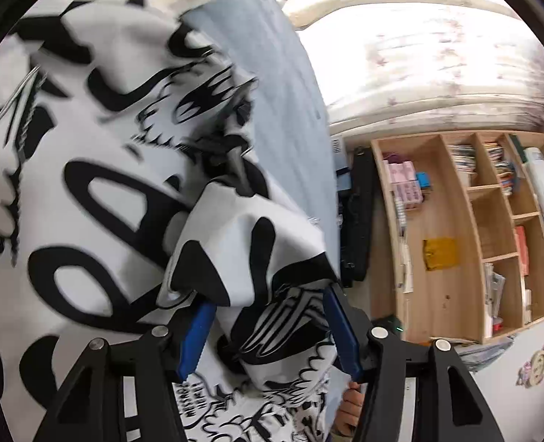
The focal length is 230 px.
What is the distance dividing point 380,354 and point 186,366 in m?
0.067

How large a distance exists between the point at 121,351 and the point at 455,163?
1.497 meters

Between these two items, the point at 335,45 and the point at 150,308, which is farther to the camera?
the point at 335,45

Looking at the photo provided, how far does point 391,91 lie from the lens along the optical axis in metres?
0.930

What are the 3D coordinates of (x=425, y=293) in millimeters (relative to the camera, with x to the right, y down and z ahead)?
(871, 400, 1027)

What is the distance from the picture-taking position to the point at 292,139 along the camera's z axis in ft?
1.224

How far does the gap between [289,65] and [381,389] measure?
56.8 cm

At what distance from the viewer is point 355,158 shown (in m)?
1.132

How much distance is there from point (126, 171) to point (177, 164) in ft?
0.117

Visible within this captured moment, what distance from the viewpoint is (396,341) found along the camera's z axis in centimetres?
6.5

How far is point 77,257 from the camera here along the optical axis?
6.5cm

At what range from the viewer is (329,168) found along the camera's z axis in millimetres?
713

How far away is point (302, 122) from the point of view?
464mm

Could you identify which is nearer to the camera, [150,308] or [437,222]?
[150,308]

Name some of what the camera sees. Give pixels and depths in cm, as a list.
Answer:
- white garment (95,185): 7.4 cm

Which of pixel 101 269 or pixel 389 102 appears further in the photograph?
pixel 389 102

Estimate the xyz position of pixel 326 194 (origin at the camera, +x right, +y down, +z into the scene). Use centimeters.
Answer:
(14.7, -7.2, 60.6)

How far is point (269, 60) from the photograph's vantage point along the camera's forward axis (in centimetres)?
31.3
